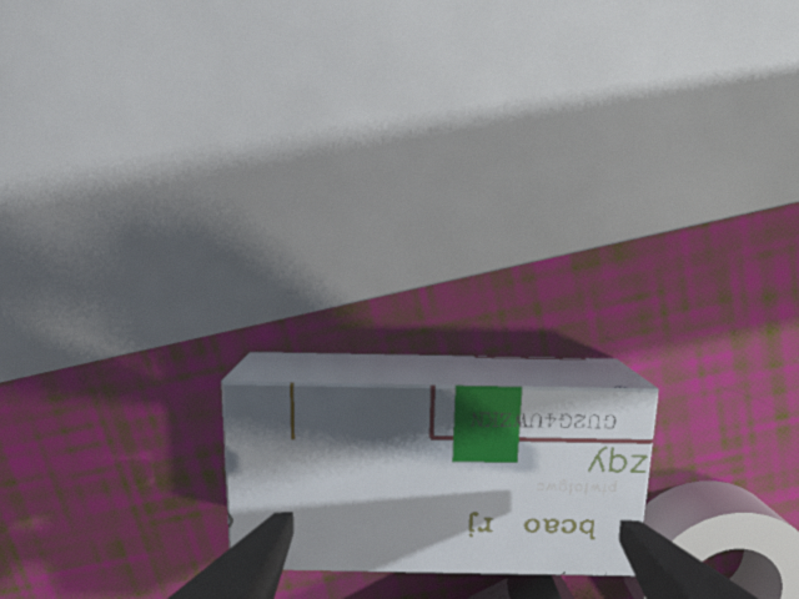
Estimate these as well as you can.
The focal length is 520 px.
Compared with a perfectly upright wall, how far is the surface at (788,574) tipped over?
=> 89 deg.
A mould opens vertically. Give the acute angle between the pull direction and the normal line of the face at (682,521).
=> 90 deg.
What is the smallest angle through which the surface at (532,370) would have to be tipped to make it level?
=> 90 deg.
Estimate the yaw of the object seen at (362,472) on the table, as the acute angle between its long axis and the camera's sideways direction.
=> 1 deg.
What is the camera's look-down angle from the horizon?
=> 79 deg.
